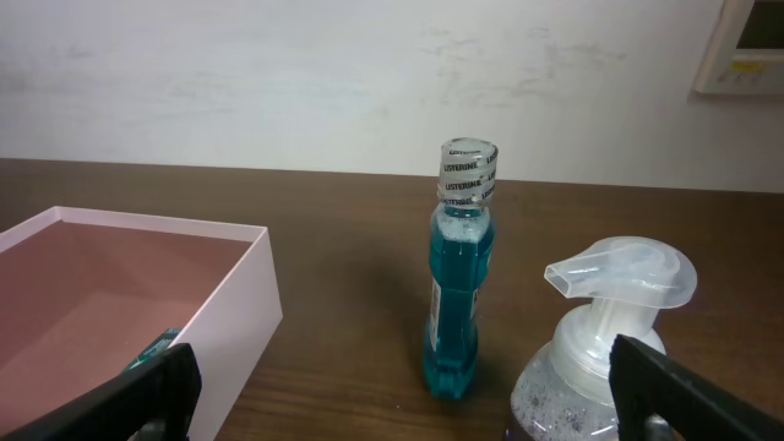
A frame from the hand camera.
1. Swiping on a touchscreen showing this image from the blue mouthwash bottle seen at [461, 221] straight over to the small bottle seen at [630, 271], would the swipe go right or left?
Right
2. To touch the small bottle seen at [630, 271], would the camera have to travel farther than the blue mouthwash bottle seen at [461, 221] is from it?
No
3. To move the view from the small bottle seen at [630, 271] over to the blue mouthwash bottle seen at [461, 221], should the frame pan right or left?
Left
4. Which would a tape measure from the camera show a bigger reading for, the small bottle seen at [630, 271] or the blue mouthwash bottle seen at [461, 221]?
The blue mouthwash bottle
